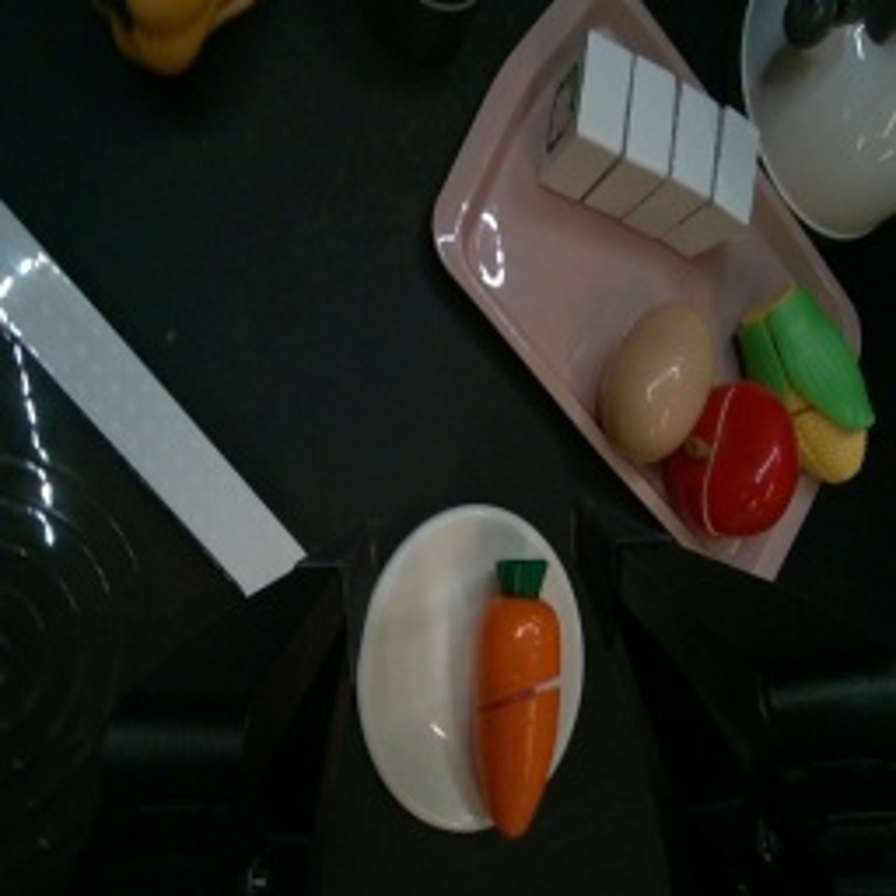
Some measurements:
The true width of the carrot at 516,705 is 2.8 cm.
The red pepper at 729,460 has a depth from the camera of 23.2 cm.
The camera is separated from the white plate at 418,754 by 21.1 cm.
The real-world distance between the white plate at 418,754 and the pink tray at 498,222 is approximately 17.4 cm.
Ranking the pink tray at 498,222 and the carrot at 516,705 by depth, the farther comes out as the pink tray.
